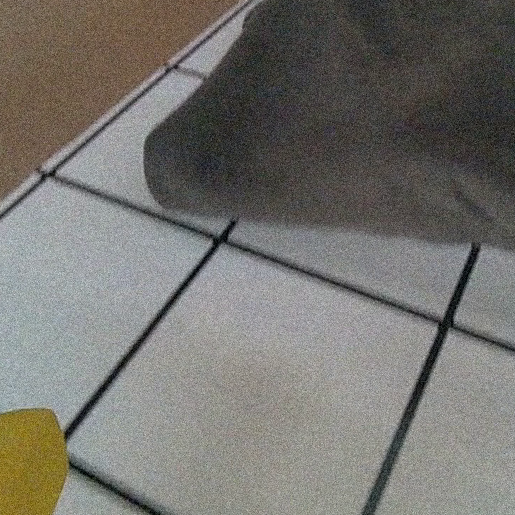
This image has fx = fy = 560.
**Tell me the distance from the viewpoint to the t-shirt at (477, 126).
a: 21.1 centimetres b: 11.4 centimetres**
a

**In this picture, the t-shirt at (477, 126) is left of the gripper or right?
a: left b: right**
b

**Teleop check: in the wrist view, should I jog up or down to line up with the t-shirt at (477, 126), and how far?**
up by 1.6 centimetres

